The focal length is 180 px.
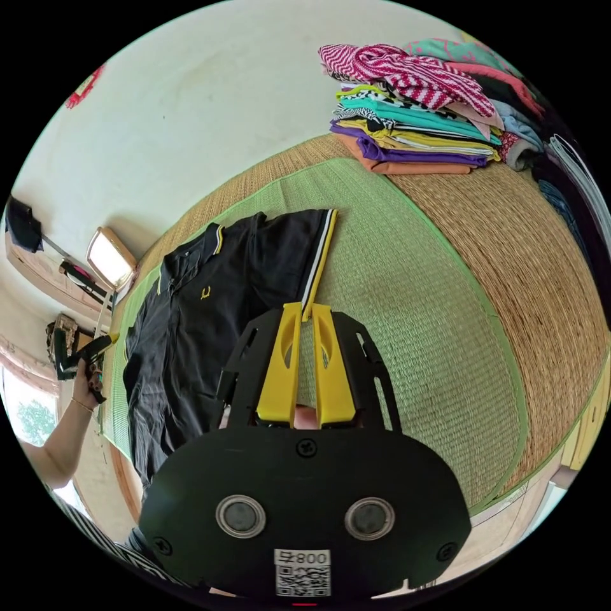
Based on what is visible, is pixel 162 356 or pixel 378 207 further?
pixel 162 356

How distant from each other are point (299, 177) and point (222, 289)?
1.468ft

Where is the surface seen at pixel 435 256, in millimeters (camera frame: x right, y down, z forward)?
(227, -92, 253)

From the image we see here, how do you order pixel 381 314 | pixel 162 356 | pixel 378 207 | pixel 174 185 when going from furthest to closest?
pixel 174 185 → pixel 162 356 → pixel 378 207 → pixel 381 314

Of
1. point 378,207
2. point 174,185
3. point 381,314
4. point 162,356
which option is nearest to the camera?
point 381,314

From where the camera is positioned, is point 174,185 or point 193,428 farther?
point 174,185

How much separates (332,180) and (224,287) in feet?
1.40

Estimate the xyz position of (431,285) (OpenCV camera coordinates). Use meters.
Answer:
(0.203, -0.038, 0.242)

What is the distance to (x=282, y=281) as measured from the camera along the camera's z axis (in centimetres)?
34.6

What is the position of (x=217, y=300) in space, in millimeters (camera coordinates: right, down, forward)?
(-215, -23, 409)

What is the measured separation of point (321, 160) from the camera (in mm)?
524

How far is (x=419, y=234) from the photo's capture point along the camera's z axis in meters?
0.28

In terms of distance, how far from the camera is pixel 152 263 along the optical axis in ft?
2.69

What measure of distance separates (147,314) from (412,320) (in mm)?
929

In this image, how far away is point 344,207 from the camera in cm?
37.4

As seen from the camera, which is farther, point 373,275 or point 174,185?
point 174,185

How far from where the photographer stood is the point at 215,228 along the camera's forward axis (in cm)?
52.4

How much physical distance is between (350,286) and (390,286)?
6.8 centimetres

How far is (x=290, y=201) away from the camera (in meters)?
0.46

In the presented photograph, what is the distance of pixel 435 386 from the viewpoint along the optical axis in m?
0.19

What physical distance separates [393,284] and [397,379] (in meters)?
0.15

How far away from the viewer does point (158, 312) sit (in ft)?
1.84

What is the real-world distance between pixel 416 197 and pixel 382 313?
0.30m
